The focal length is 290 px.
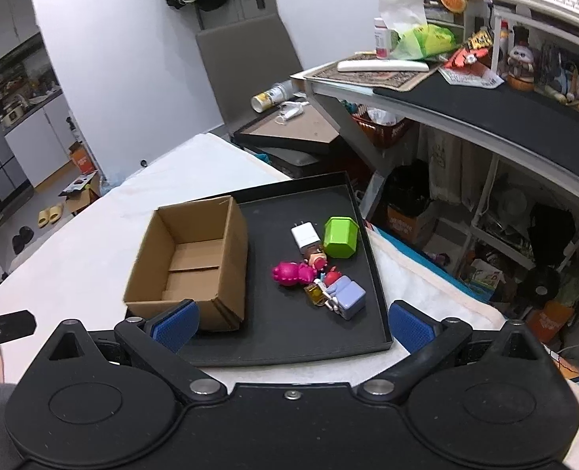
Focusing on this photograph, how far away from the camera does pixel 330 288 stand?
0.397m

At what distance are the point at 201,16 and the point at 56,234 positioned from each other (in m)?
1.487

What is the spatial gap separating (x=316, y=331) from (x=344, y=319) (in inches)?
1.71

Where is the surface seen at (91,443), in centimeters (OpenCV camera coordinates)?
(-3.5, 3.7, 3.3)

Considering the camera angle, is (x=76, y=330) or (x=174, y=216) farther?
(x=174, y=216)

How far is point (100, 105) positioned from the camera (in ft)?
4.320

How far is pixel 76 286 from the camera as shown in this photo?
0.540m

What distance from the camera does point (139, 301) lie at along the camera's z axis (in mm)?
398

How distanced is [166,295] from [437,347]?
476 mm

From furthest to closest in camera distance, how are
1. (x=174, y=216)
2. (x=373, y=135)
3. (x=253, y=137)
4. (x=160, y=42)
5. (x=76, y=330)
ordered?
(x=160, y=42)
(x=253, y=137)
(x=373, y=135)
(x=174, y=216)
(x=76, y=330)

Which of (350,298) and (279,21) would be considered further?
(279,21)

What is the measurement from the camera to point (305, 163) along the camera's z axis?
723mm

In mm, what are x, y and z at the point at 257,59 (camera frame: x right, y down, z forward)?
(-122, -659, 961)

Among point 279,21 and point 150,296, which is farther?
point 279,21

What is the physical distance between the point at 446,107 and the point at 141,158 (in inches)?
70.14

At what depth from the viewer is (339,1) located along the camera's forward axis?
738 mm

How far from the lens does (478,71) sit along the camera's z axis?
40.0 centimetres

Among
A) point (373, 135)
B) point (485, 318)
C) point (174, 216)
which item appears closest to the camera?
point (485, 318)

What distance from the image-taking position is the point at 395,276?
1.391 feet

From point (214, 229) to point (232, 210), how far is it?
0.294 ft

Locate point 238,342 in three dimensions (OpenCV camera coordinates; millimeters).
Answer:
(-74, 157, 404)

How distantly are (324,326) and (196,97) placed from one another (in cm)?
176.2

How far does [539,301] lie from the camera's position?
54.5 cm
